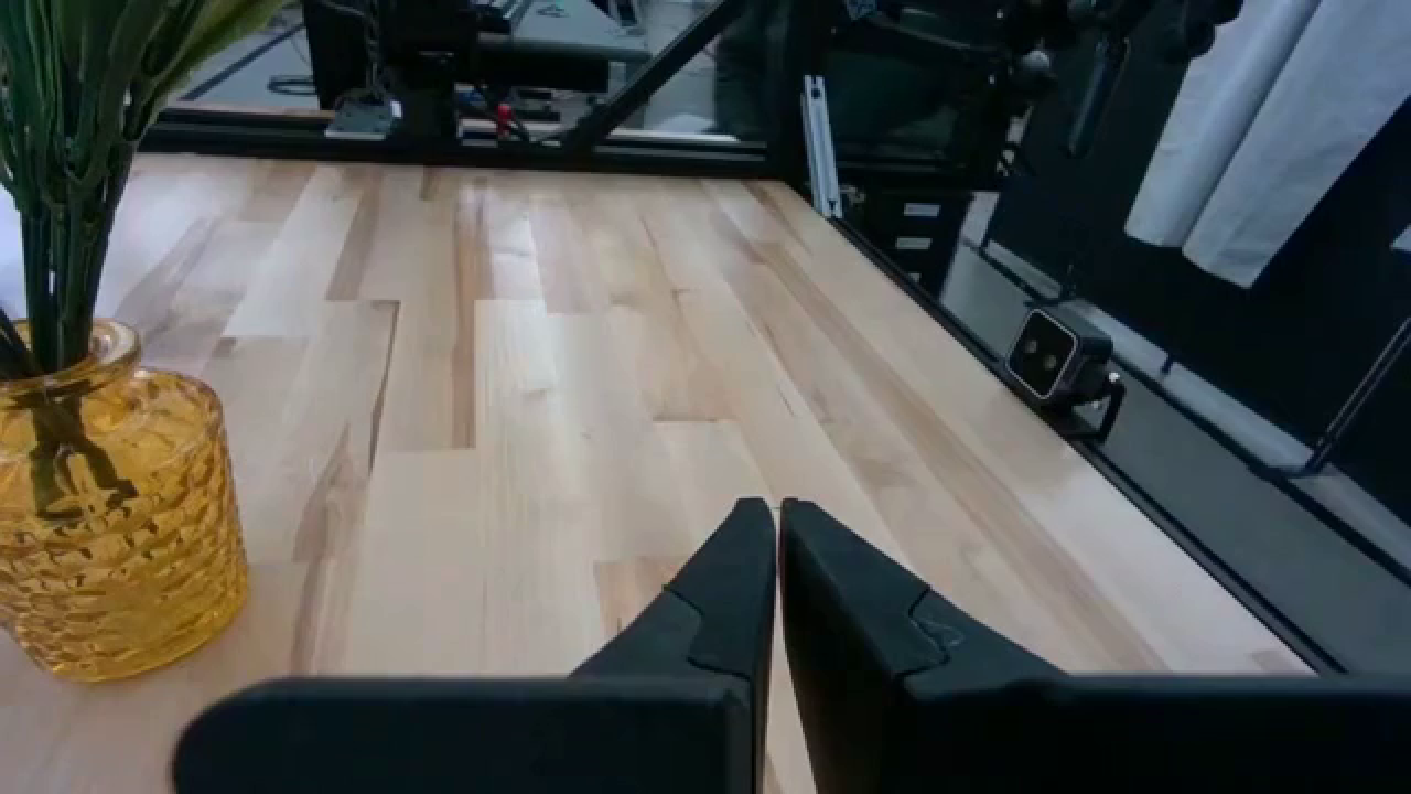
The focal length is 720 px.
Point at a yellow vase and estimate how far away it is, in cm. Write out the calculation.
Position in the image: (124, 581)
Endpoints: (123, 327), (123, 676)
Apparent span = 676 − 327 = 349 px
True span ≈ 10.6 cm
Distance from the camera = focal length × true span / apparent span = 720 × 10.6 / 349 = 21.9 cm
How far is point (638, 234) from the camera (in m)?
0.582
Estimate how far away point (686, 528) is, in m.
0.311
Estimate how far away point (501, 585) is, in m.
0.271
